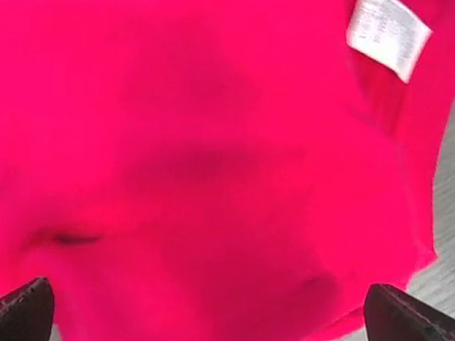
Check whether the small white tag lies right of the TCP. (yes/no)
yes
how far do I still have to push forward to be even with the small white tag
around 10.9 centimetres
